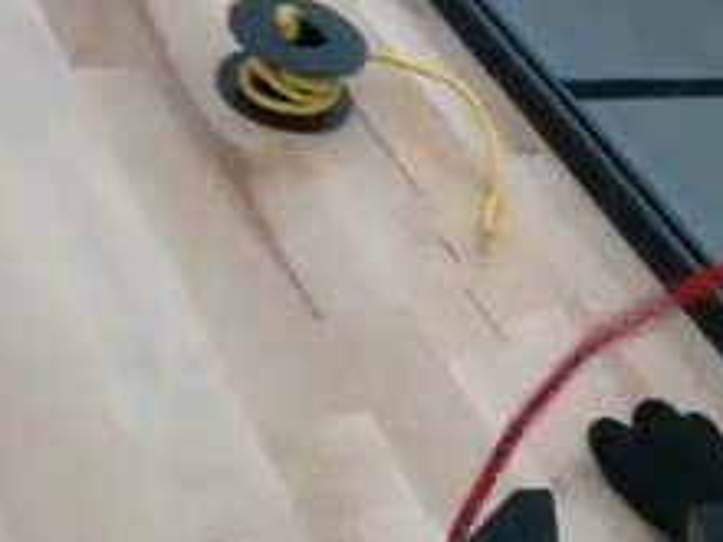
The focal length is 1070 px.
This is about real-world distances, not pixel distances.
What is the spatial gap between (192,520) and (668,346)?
9.35 inches

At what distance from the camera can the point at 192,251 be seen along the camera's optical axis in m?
0.446

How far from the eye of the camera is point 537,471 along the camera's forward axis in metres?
0.402

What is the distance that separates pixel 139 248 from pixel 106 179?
42 millimetres

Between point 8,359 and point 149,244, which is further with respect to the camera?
point 149,244

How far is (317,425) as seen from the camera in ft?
1.293

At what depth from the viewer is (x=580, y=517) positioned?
0.390 m

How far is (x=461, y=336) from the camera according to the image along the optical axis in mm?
449

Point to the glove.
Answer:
[698, 491]

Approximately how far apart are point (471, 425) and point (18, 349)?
0.541 ft

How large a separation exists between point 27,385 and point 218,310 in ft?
0.256

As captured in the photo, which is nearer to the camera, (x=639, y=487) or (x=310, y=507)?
(x=310, y=507)

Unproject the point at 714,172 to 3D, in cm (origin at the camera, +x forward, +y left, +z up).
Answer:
(210.1, -71.7, 20.2)

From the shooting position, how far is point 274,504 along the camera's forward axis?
36.4 cm

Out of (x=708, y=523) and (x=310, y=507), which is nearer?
(x=708, y=523)

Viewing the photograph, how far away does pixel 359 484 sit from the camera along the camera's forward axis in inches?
14.92

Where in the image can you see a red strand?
(704, 284)

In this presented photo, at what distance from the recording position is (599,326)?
18.71 inches

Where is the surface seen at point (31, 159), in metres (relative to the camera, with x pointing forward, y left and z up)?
(0.464, 0.132, 0.044)
